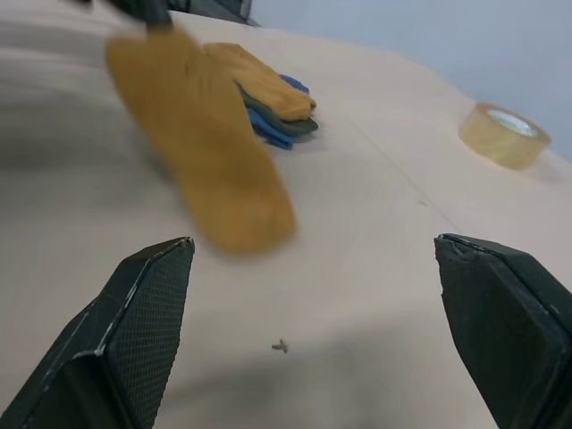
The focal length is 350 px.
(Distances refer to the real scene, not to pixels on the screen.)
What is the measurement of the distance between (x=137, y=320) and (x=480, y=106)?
552 millimetres

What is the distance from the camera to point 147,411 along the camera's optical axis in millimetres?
68

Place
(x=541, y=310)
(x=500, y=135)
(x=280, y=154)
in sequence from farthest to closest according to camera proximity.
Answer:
1. (x=500, y=135)
2. (x=280, y=154)
3. (x=541, y=310)

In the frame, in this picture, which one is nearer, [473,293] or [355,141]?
[473,293]

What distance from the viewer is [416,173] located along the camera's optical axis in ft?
1.213

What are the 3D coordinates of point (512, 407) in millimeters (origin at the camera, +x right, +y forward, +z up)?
(44, 65, -36)

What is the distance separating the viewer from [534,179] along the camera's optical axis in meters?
0.456

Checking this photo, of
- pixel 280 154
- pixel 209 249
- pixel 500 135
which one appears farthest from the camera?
pixel 500 135

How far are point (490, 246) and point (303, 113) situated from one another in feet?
0.944

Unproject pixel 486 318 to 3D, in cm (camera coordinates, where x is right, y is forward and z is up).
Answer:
(4.3, 7.3, -2.2)

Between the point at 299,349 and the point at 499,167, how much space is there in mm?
412

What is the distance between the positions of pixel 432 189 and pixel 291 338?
24.7 cm

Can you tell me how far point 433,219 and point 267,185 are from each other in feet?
0.548

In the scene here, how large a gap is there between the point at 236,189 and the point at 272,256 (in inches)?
1.93

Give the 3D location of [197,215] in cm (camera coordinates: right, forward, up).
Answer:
(-5.2, 22.0, 0.0)

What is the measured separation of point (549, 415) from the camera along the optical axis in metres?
0.059

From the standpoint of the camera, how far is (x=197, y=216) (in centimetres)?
22.0

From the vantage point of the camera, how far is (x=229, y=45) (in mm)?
422

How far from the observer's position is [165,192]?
0.777 ft

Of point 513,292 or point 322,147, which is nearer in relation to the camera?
point 513,292

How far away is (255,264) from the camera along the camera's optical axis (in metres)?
0.213

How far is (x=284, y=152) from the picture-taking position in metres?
0.330
